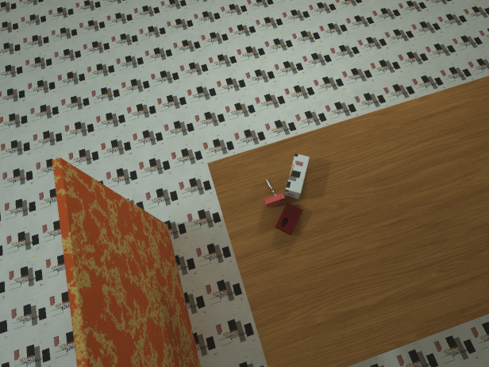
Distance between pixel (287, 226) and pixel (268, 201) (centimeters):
9.4 cm
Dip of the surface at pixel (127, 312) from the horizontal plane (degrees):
90°
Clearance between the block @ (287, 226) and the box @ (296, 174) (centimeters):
2.6 cm
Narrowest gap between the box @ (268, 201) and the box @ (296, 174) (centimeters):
0.8 cm
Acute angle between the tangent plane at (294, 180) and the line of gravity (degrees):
90°
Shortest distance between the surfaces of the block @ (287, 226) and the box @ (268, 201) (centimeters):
1.3 cm
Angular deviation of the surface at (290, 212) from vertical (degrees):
90°
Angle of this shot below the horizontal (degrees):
72°
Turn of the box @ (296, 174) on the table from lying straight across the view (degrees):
74°
